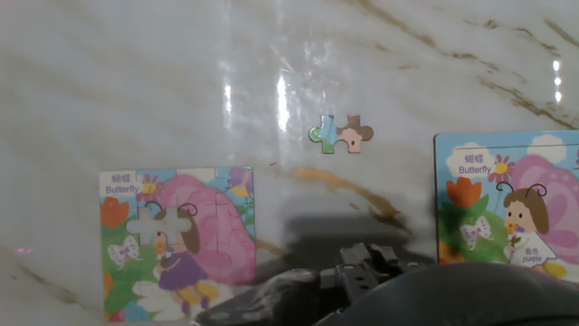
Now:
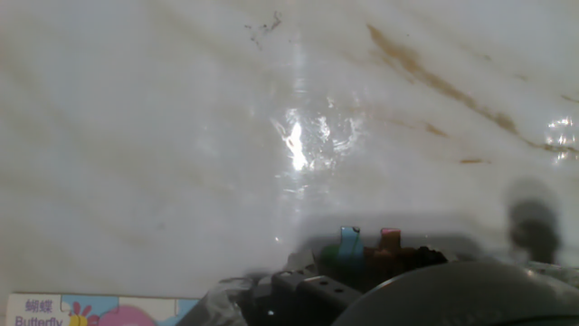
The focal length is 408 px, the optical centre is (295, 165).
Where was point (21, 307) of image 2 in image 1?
[106, 181]
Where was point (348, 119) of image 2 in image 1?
[323, 42]
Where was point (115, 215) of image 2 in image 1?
[166, 116]
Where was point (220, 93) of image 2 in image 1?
[233, 27]
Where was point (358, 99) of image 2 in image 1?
[329, 28]
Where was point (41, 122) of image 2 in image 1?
[106, 53]
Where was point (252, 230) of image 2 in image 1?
[262, 121]
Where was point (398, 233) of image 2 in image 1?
[359, 118]
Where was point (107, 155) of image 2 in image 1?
[157, 74]
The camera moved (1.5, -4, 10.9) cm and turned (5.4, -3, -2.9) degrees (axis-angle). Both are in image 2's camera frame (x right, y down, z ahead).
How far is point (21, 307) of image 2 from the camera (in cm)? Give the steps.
Same point in image 1: (106, 181)
Lens distortion: small
With the camera's turn undone = (106, 181) rotated by (-5.4, 3, 2.9) degrees = (129, 210)
Parallax in x = 129 − 21 = 108 px
Pixels from centre = 129 − 295 = -166 px
Depth = (focal length × move right − pixels from centre × move ahead) / parallax = (408 × 1.5 − (-166) × 10.9) / 108 = (612 − (-1809.4)) / 108 = 2421.4 / 108 = 22.4 cm
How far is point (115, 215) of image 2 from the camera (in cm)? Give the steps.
Same point in image 1: (166, 116)
Lens distortion: small
With the camera's turn undone = (166, 116) rotated by (-5.4, 3, 2.9) degrees = (192, 149)
Parallax in x = 192 − 115 = 77 px
Pixels from centre = 192 − 295 = -103 px
Depth = (focal length × move right − pixels from centre × move ahead) / parallax = (408 × 1.5 − (-103) × 10.9) / 77 = (612 − (-1122.7)) / 77 = 1734.7 / 77 = 22.5 cm
